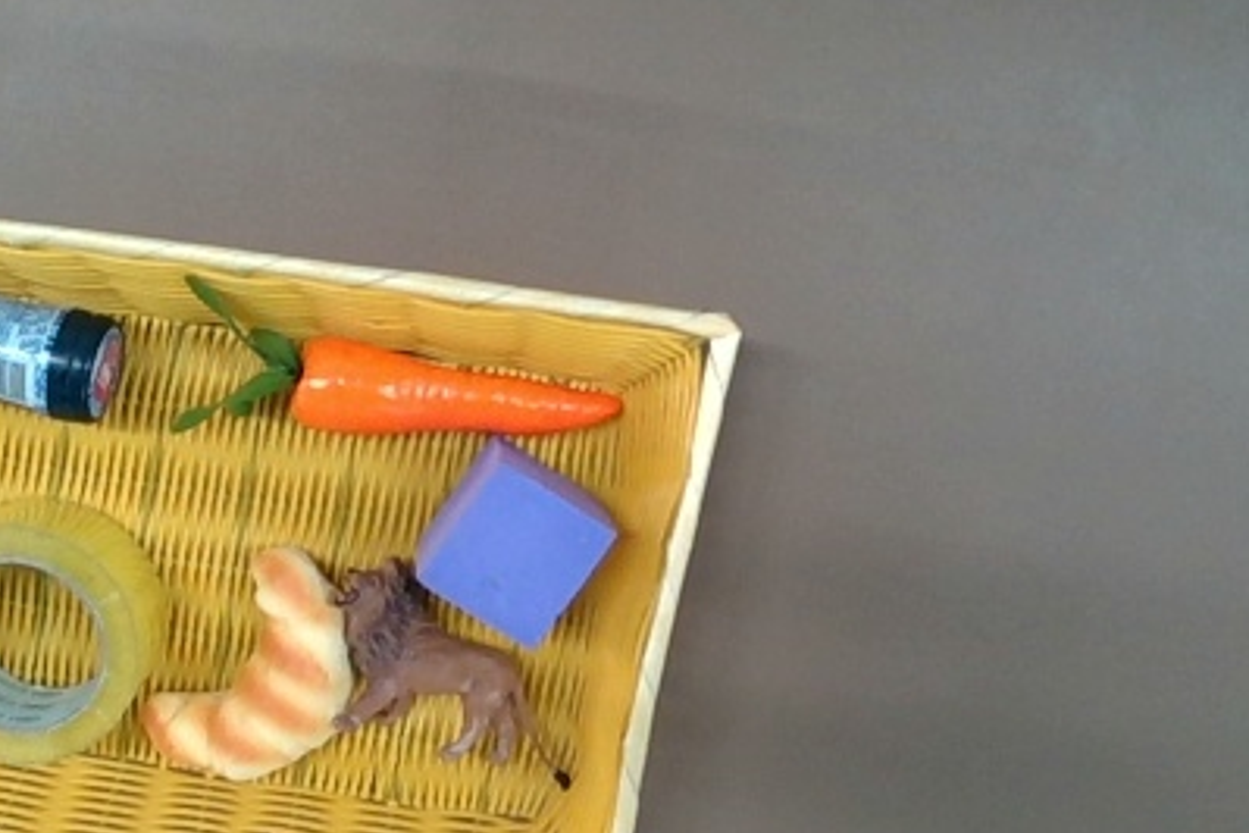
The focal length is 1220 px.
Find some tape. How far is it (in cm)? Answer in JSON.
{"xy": [10, 718], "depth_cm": 54.4}
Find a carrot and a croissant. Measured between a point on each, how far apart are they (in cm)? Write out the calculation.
Carrot: at (352, 386), depth ≈ 51.5 cm
Croissant: at (248, 731), depth ≈ 54.9 cm
Gap across the image ≈ 16.2 cm
Depth gap = 54.9 − 51.5 = 3.4 cm
Distance = √(gap across the image² + depth gap²) = √(16.2² + 3.4²) = 16.6 cm
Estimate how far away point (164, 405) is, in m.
0.55
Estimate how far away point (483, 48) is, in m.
0.52
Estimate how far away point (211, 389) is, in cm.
55.1
